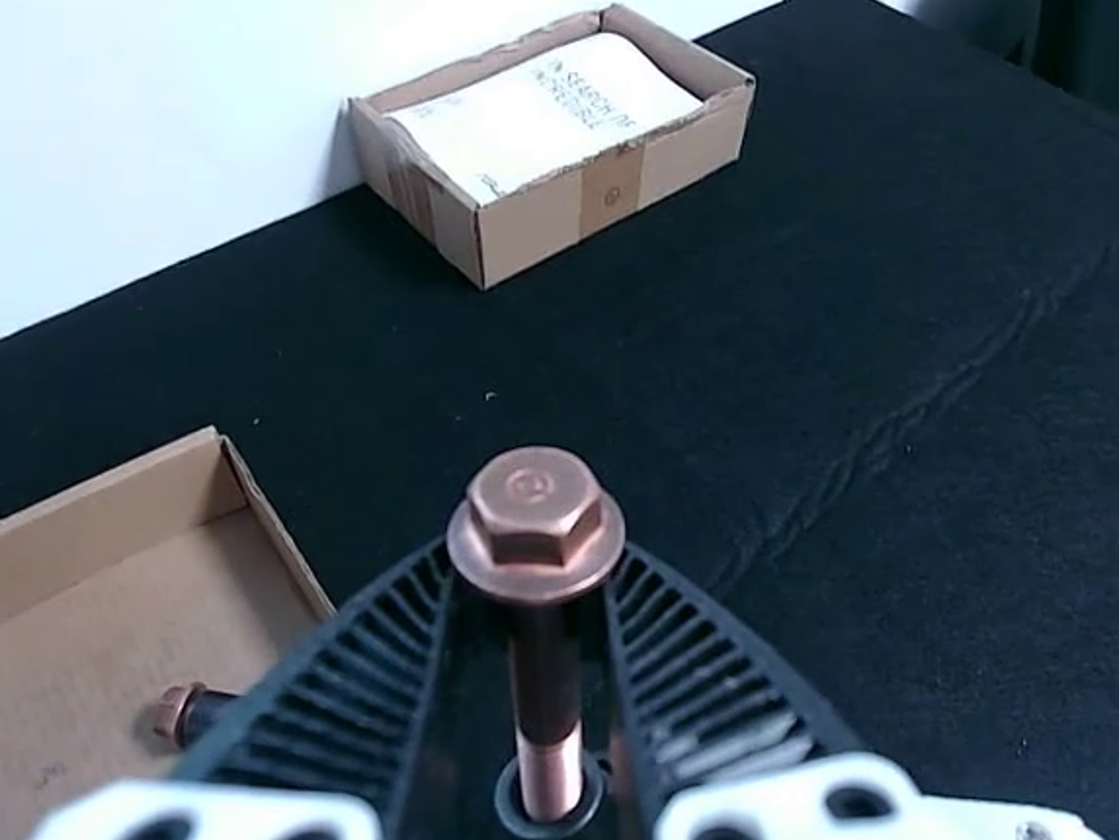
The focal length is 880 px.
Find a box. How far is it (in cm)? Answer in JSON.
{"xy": [497, 239], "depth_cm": 48.0}
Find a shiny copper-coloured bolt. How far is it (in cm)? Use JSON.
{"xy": [536, 536], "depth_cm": 10.8}
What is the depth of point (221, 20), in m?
0.465
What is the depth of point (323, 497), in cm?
40.0
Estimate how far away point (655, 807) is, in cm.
7.8
